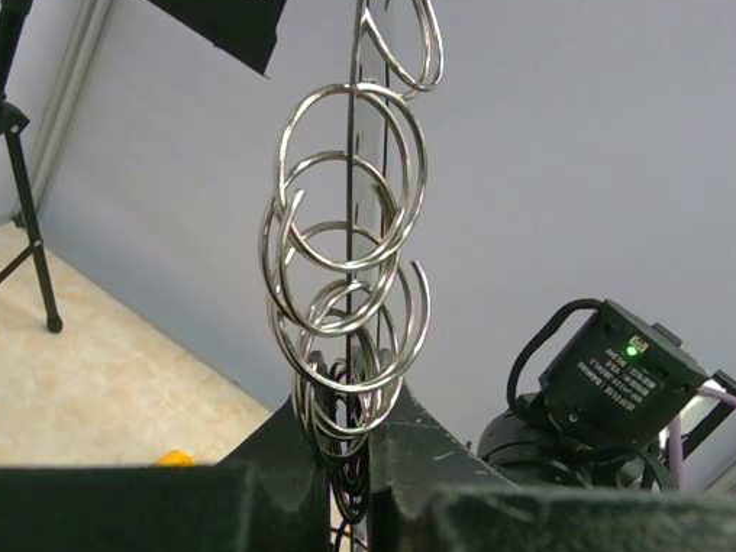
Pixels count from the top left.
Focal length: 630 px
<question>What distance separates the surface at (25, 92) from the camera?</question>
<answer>837 mm</answer>
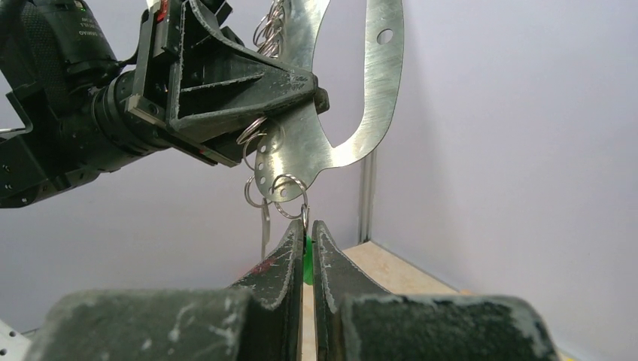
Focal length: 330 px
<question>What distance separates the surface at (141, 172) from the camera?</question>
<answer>645 mm</answer>
